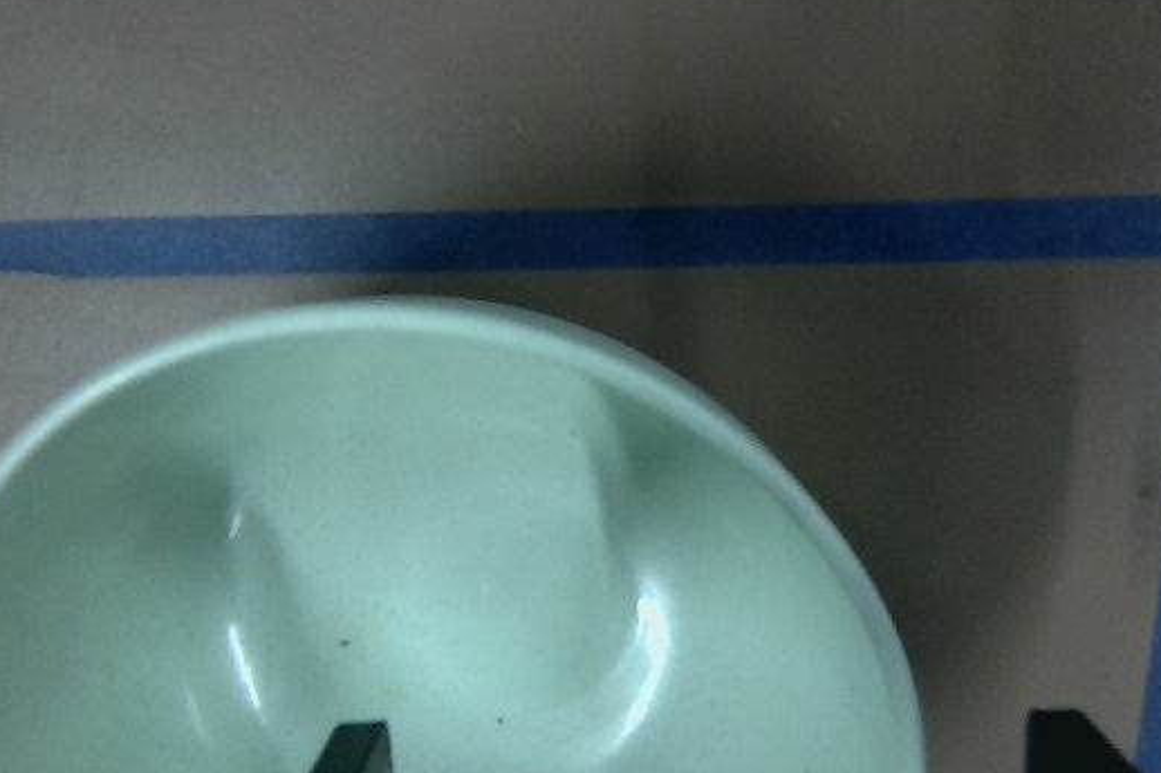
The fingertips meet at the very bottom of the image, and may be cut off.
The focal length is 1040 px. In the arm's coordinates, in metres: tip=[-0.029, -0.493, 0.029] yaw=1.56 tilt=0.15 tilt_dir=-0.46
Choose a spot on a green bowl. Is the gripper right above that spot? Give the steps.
Green bowl: at (453, 520)
Where the gripper would land: (701, 681)
Gap right in the image ≈ -0.043 m
Gap up in the image ≈ 0.025 m
Image right, in the arm's axes = (cos(yaw), sin(yaw)) = (cos(1.56), sin(1.56)) = (0.011, 1.000)
Image up, in the arm's axes = (-sin(yaw), cos(yaw)) = (-1.000, 0.011)
Move = gap right × image right + gap up × image up = -0.043 × (0.011, 1.000) + 0.025 × (-1.000, 0.011) = (-0.025, -0.043) m
Goal = tip + move = (-0.029, -0.493) + (-0.025, -0.043) = (-0.054, -0.536) m
Distance to move = √((-0.025)² + (-0.043)²) = 0.050 m
Lined up (within 0.02 m)? 0.050 ≥ 0.02, so no
